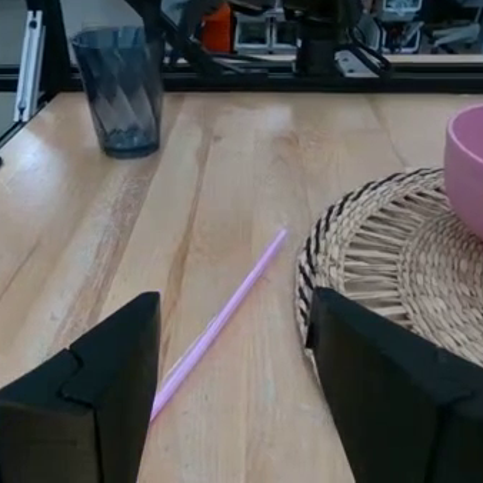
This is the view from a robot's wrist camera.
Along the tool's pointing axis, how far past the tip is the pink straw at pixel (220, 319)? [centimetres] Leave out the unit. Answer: 15.1
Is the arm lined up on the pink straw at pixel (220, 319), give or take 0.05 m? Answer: no
